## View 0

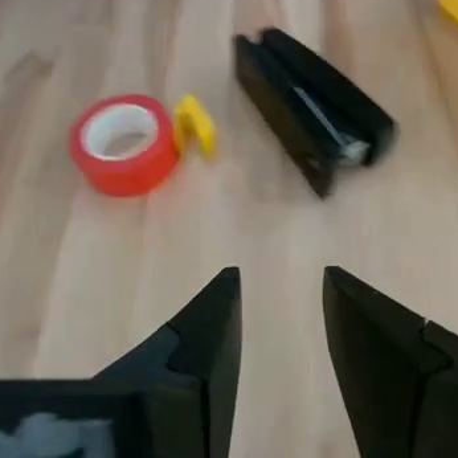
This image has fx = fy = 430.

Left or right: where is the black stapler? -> right
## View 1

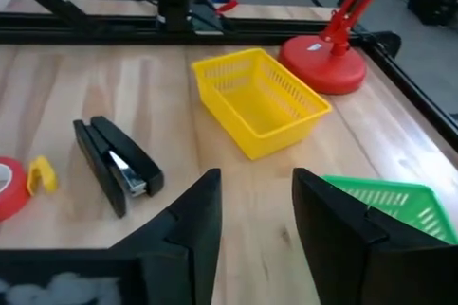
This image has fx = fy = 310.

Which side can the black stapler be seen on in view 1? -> left
